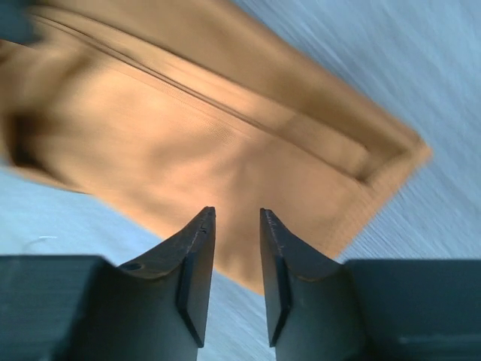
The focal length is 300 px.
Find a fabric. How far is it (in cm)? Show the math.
Pixel: (166, 109)
Edges: (151, 229), (255, 21)
Span in the image = √((255 − 151)² + (229 − 21)²) = 233 px
Real span ≈ 15.0 cm
Distance = focal length × real span ÷ span in the image = 300 × 15.0 ÷ 233 = 19.3 cm
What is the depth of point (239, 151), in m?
0.187
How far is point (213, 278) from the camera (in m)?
0.210
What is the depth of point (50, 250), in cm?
22.2
